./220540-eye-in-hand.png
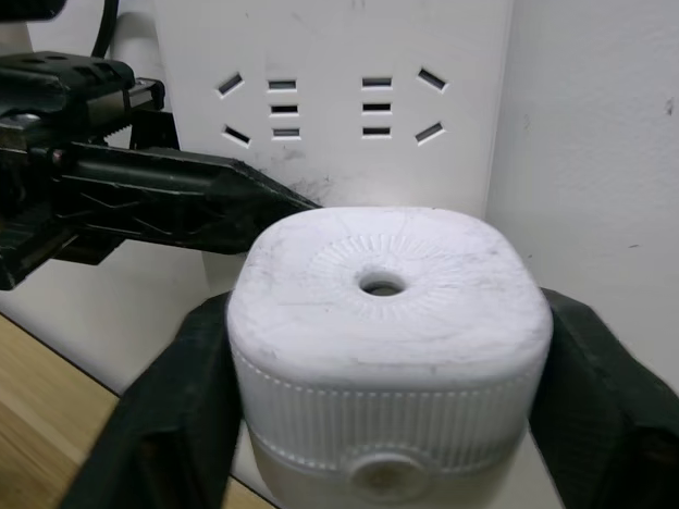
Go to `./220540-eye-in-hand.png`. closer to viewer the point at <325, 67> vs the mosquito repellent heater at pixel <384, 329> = The mosquito repellent heater at pixel <384, 329>
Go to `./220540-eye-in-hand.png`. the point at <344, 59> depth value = 0.100 m
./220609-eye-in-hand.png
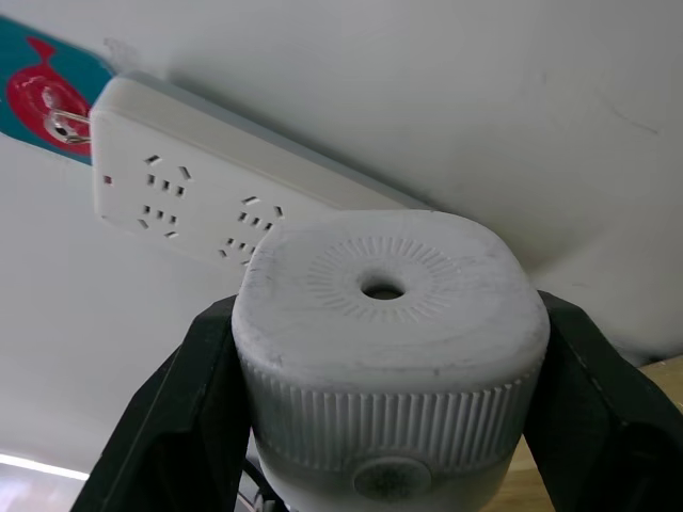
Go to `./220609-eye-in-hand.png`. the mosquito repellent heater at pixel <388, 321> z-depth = 0.071 m
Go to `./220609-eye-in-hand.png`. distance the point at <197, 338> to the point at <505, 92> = 0.147 m
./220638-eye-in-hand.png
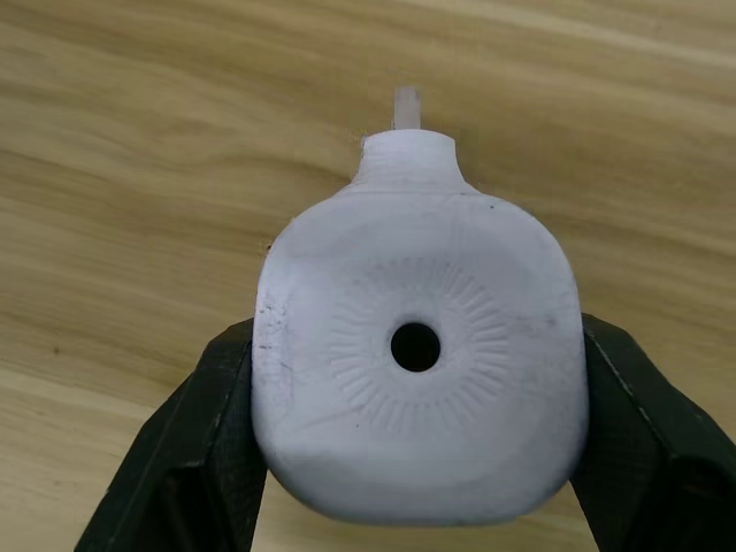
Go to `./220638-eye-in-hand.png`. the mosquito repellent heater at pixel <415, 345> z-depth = 0.077 m
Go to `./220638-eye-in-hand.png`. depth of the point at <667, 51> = 0.135 m
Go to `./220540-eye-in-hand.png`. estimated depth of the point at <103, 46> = 0.218 m
